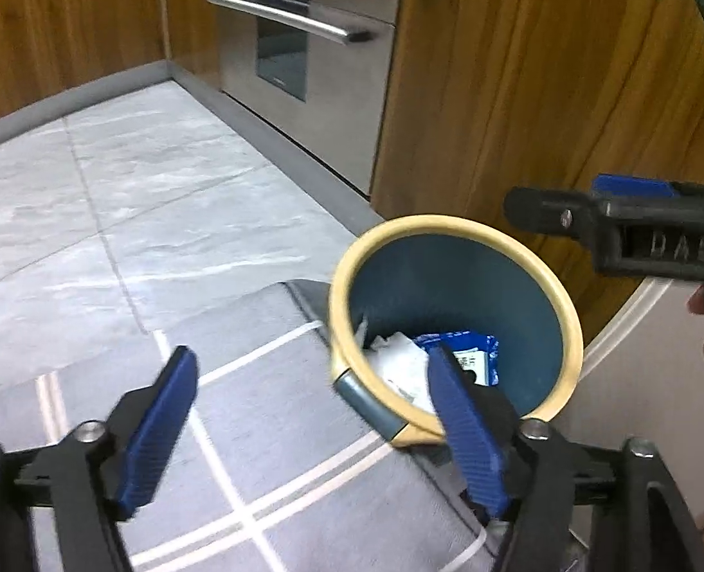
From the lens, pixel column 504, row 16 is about 34 cm away.
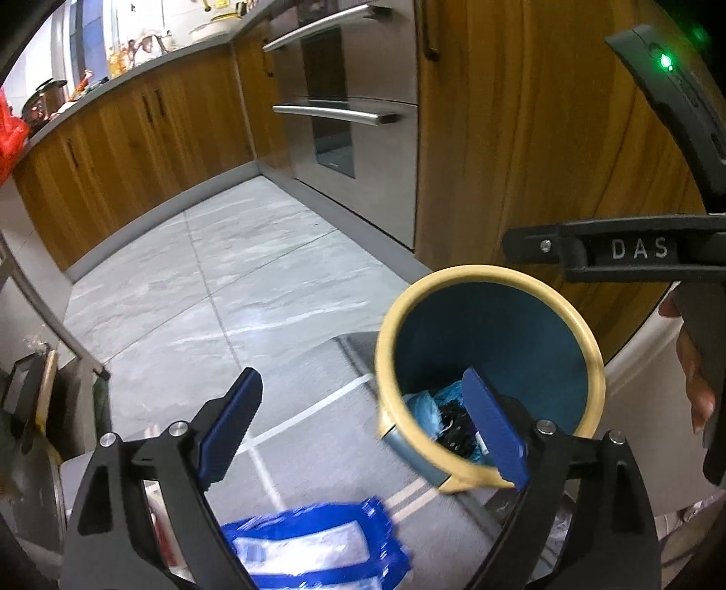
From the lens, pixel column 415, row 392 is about 43 cm away.
